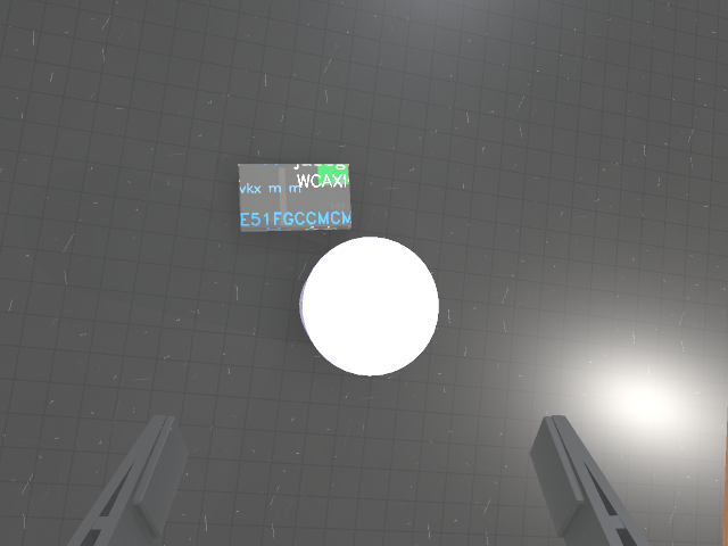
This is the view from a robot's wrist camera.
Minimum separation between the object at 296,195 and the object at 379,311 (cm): 2.2
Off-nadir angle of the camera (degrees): 10
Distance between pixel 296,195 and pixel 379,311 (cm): 13.6
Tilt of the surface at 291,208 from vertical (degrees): 90
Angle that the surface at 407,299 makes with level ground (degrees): 0
